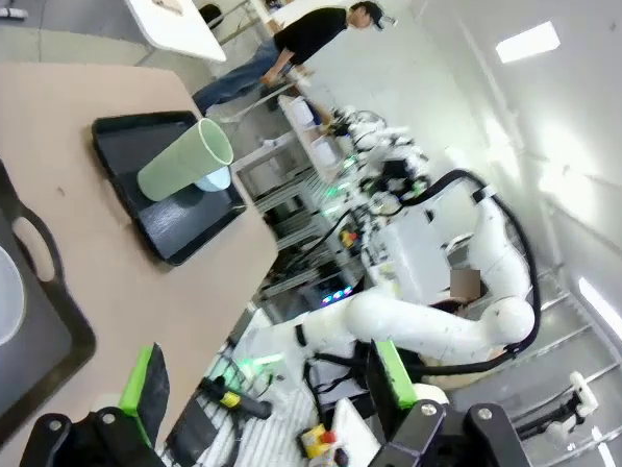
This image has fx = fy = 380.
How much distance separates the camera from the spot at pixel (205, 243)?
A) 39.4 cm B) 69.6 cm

B)

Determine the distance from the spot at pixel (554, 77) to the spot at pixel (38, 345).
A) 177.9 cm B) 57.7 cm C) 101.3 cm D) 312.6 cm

D)

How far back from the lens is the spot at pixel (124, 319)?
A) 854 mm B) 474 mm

B)

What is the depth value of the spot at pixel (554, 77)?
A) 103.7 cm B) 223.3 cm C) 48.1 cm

B)

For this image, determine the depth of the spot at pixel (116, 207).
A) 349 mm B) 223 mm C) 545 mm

C)

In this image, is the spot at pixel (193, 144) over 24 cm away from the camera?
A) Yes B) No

A)

